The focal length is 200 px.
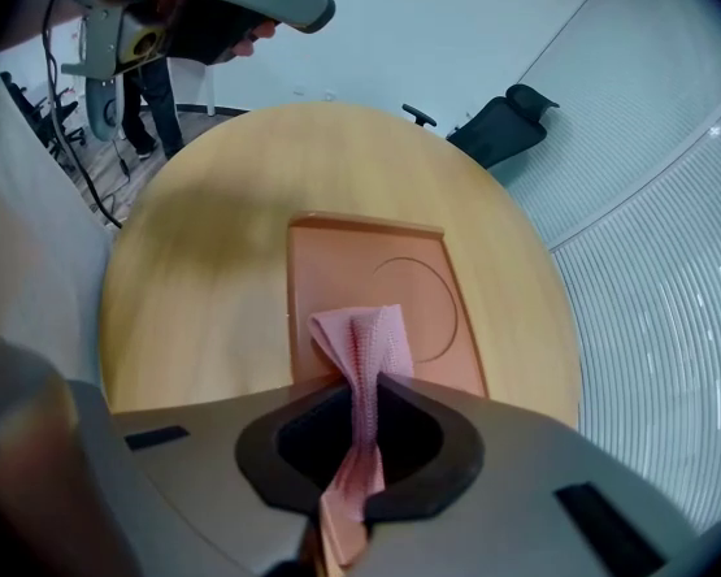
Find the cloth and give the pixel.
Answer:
(366,334)

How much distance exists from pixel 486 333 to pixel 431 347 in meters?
0.184

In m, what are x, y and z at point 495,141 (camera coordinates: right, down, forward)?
(0.712, -0.782, 0.753)

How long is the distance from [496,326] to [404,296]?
0.236 meters

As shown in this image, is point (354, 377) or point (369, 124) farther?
point (369, 124)

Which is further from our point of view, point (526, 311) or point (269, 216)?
point (526, 311)

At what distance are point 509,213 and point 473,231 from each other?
0.297 metres

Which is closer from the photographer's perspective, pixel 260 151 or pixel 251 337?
pixel 251 337

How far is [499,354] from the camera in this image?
0.261 m

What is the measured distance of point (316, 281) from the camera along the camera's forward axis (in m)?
0.139

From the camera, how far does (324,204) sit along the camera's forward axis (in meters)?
0.257

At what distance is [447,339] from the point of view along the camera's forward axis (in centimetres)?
15.0

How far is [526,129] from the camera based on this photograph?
59.6 cm

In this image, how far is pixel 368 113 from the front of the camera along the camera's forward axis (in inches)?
17.00

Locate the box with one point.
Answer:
(347,263)

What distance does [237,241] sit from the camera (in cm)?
19.7

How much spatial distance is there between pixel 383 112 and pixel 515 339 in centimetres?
68.8

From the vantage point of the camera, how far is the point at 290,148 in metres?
0.278

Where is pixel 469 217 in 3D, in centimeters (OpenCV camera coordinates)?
(23.8, -15.4, 37.9)
